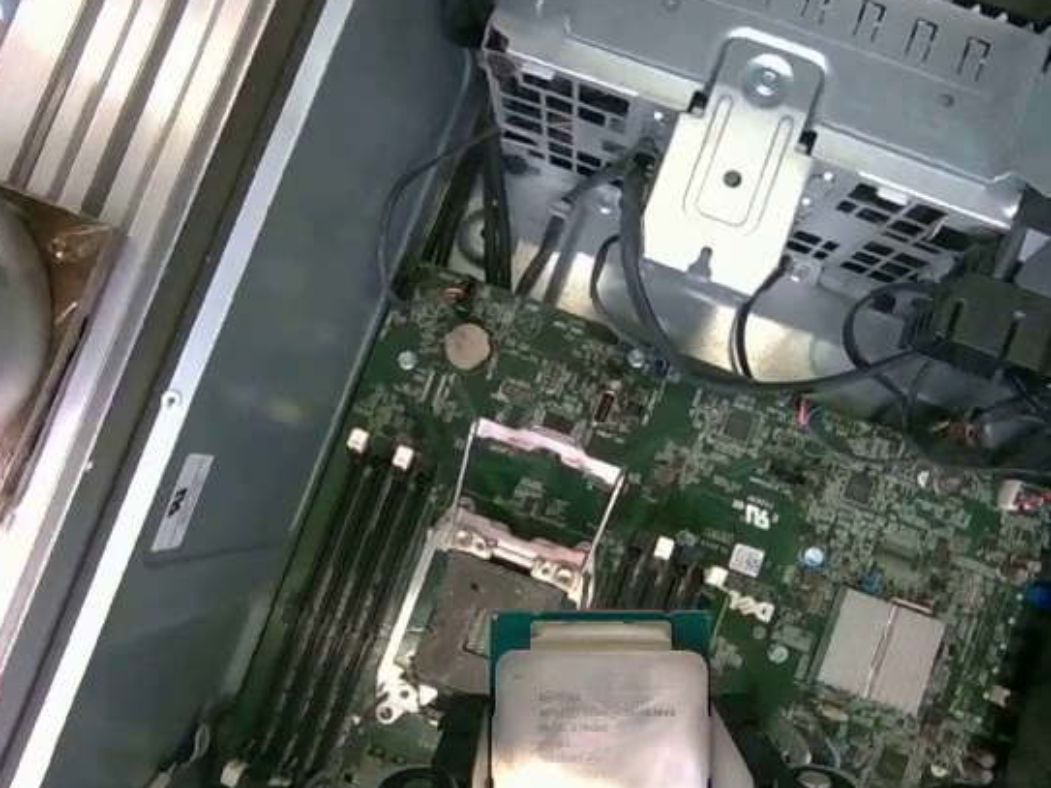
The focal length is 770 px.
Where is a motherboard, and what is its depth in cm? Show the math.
Position in the image: (860, 585)
Opposite edges: (312, 508), (995, 756)
Size in the image = √((995 − 312)² + (756 − 508)²) = 727 px
True size ≈ 30.9 cm
Distance = focal length × true size ÷ size in the image = 770 × 30.9 ÷ 727 = 32.7 cm
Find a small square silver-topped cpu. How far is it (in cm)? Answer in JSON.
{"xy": [602, 746], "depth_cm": 15.2}
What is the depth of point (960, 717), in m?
0.32
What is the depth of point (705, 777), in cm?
15.2
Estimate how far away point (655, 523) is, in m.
0.33
